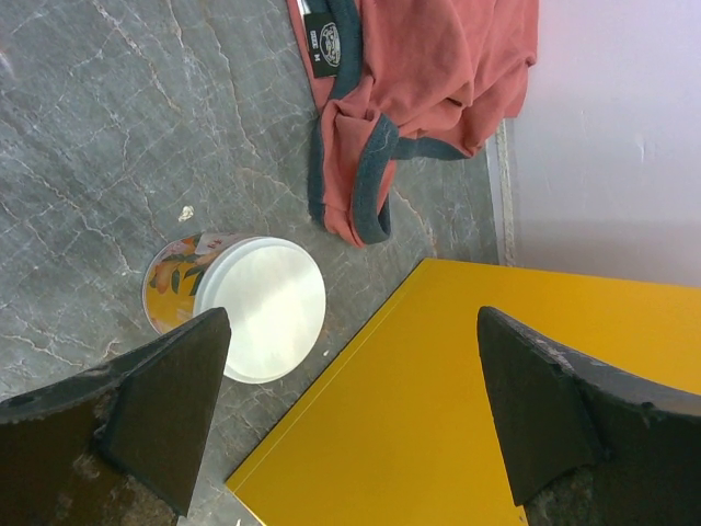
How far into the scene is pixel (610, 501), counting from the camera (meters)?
0.071 meters
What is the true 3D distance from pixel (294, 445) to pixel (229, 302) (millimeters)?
137 millimeters
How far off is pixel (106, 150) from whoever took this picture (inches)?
8.0 inches
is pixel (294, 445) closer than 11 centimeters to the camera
no
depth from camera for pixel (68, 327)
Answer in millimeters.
199 millimeters
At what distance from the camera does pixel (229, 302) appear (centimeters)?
17.7 centimeters
